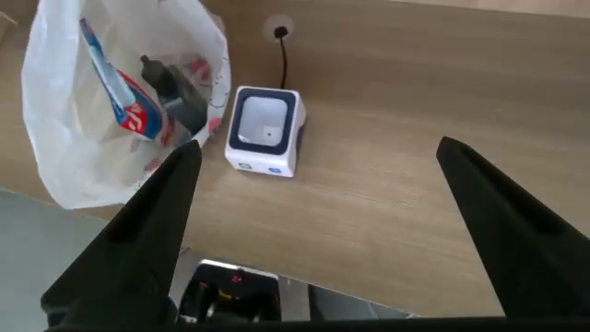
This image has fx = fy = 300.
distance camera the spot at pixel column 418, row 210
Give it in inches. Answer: 16.0
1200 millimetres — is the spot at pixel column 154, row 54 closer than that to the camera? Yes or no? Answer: yes
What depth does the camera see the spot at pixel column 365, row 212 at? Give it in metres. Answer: 0.412
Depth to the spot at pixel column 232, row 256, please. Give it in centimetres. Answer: 41.3
